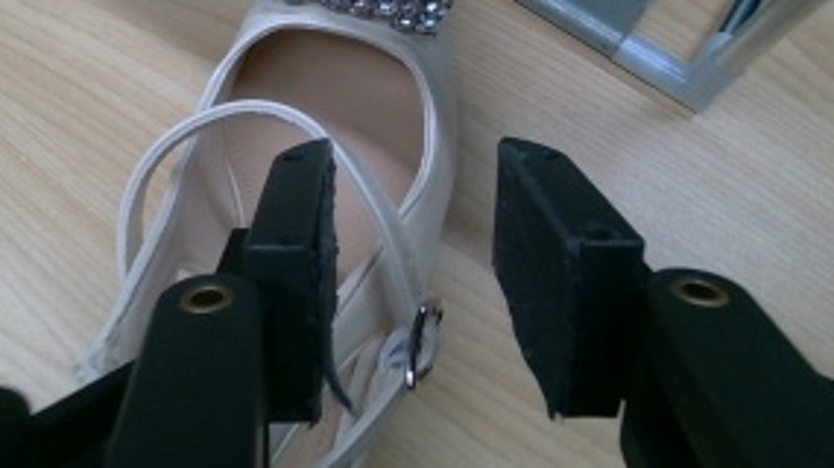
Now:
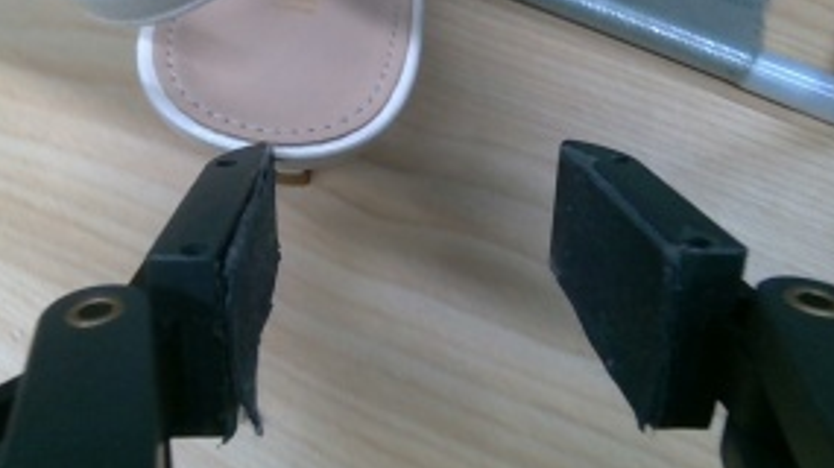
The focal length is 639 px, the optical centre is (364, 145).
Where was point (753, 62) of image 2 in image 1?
[622, 41]
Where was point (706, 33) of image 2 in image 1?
[593, 13]
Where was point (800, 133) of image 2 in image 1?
[650, 103]
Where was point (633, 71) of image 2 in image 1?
[531, 35]
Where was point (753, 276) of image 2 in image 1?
hidden
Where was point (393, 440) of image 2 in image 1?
hidden
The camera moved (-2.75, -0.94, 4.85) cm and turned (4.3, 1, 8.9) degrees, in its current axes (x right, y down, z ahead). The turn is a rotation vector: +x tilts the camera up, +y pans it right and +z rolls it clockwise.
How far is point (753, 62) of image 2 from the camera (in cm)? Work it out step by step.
In image 1: (622, 41)
Lens distortion: small
Without the rotation = (622, 41) rotated by (-4.3, -1, -8.9) degrees = (591, 53)
Parallax in x = 591 - 753 = -162 px
Pixels from centre = 591 - 364 = 227 px
Depth = (focal length · move right - pixels from centre · move ahead) / parallax = (639 · (-2.75) - 227 · 4.85) / (-162) = (-1757.25 - 1100.95) / (-162) = -2858.2 / (-162) = 17.6 cm
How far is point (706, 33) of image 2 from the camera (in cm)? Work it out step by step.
In image 1: (593, 13)
Lens distortion: small
Without the rotation = (593, 13) rotated by (-4.3, -1, -8.9) degrees = (558, 31)
Parallax in x = 558 - 706 = -148 px
Pixels from centre = 558 - 364 = 194 px
Depth = (focal length · move right - pixels from centre · move ahead) / parallax = (639 · (-2.75) - 194 · 4.85) / (-148) = (-1757.25 - 940.9) / (-148) = -2698.15 / (-148) = 18.2 cm
